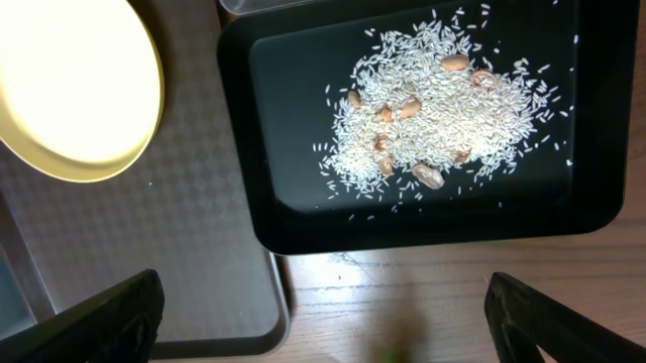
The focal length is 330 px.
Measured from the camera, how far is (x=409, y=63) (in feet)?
0.83

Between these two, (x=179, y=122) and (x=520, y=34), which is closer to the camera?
(x=520, y=34)

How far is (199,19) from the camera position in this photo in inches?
10.59

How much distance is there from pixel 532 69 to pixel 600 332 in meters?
0.24

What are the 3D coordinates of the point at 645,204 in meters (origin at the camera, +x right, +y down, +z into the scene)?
(0.262, 0.020, 0.262)

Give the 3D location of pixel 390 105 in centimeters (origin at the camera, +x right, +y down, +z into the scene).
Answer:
(5.7, -6.0, 26.4)

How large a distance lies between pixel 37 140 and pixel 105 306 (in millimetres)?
340

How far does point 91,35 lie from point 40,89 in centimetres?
7.6

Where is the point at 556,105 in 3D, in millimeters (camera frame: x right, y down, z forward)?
(182, -57, 249)

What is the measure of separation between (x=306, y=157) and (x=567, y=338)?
238 millimetres

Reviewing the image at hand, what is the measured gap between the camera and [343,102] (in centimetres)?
27.0

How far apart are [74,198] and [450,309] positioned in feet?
1.28

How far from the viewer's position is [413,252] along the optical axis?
0.30 metres

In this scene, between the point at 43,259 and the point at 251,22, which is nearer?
the point at 251,22

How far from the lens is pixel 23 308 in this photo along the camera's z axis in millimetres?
373

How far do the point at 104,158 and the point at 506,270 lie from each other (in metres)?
0.39

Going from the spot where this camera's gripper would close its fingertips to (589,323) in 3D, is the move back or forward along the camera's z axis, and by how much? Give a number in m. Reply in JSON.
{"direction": "back", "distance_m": 0.030}

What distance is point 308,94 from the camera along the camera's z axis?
0.896ft

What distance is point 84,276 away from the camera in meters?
0.36

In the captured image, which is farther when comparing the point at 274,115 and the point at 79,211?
the point at 79,211

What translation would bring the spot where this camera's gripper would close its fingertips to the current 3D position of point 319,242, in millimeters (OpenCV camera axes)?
(0, 20, 190)

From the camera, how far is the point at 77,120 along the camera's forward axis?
30.8cm

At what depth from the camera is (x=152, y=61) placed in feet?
0.88

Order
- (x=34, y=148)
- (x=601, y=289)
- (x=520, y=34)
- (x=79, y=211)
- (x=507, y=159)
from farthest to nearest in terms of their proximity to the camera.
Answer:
1. (x=79, y=211)
2. (x=34, y=148)
3. (x=601, y=289)
4. (x=507, y=159)
5. (x=520, y=34)

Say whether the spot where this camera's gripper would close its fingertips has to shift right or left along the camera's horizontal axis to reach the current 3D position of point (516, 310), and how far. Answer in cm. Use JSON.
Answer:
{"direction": "right", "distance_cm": 4.9}

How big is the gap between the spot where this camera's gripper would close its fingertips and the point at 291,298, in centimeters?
25.5

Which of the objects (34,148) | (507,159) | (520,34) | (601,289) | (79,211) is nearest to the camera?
(520,34)
